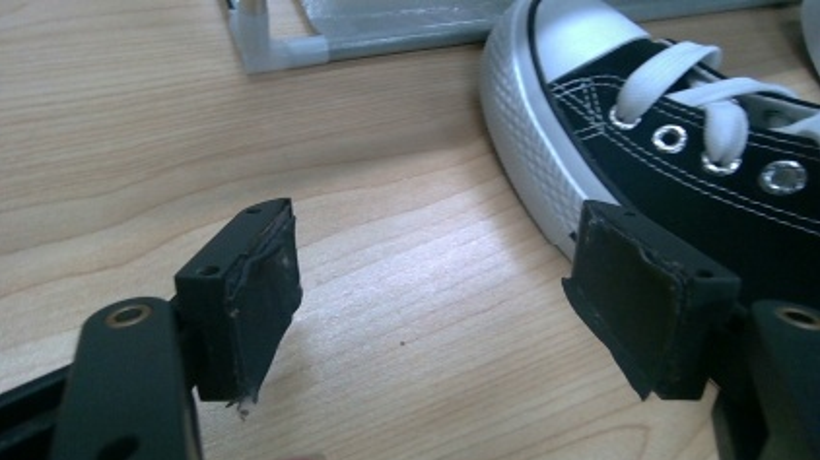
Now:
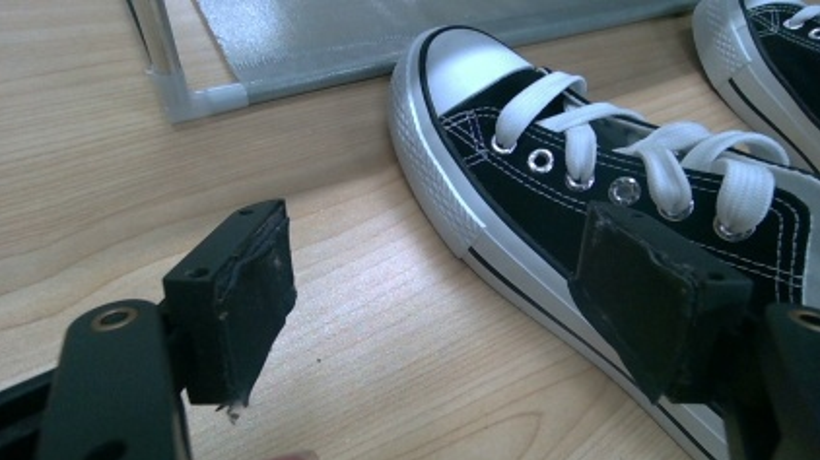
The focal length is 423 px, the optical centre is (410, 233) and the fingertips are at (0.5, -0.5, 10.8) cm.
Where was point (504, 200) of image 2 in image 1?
[622, 181]
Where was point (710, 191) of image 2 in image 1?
out of view
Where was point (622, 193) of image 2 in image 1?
[779, 179]
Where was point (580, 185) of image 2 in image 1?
[720, 168]
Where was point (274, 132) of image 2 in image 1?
[355, 93]
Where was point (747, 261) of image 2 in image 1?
out of view
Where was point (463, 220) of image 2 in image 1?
[570, 200]
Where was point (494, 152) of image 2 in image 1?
[613, 126]
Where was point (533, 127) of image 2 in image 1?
[662, 100]
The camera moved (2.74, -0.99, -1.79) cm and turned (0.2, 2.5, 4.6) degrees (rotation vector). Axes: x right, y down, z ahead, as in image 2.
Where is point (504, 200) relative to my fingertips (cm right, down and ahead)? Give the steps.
Match in image 1: (622, 181)
Lens distortion: small
Without the rotation = (622, 181) rotated by (-0.2, -2.5, -4.6) degrees = (595, 168)
Parallax in x = 595 - 504 = 91 px
Pixels from centre = 595 - 410 = 185 px
Depth = (focal length * move right - pixels from centre * move ahead) / parallax = (423 * 2.74 - 185 * (-1.79)) / 91 = (1159.02 - (-331.15)) / 91 = 1490.17 / 91 = 16.4 cm
Right of the camera = (x - centre x) * depth / focal length = (504 - 410) * 16.4 / 423 = 3.6 cm
Down from the camera = (y - centre y) * depth / focal length = (200 - 233) * 16.4 / 423 = -1.3 cm
Offset = (right, down, depth) - fingertips = (3.6, -1.3, 16.4) - (0.5, -0.5, 10.8) = (3.1, -0.8, 5.6) cm
Would closing now pinch that exact spot? no
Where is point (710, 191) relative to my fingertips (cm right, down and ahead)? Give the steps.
Match in image 1: out of view, so can't triangulate
Depth: about 14.4 cm
Right of the camera = (x - centre x) * depth / focal length = (710 - 410) * 14.4 / 423 = 10.2 cm
Down from the camera = (y - centre y) * depth / focal length = (191 - 233) * 14.4 / 423 = -1.4 cm
Offset = (right, down, depth) - fingertips = (10.2, -1.4, 14.4) - (0.5, -0.5, 10.8) = (9.7, -0.9, 3.6) cm
Would closing now pinch that exact spot? no
